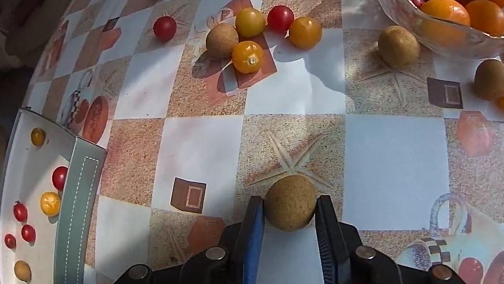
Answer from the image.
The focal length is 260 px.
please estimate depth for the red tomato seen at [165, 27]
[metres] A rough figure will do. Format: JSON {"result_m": 0.19}
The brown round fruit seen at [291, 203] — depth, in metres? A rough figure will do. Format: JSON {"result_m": 0.11}
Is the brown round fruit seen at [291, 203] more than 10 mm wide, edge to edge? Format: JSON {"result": true}
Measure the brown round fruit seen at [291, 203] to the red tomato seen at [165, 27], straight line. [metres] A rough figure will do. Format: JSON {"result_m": 0.18}
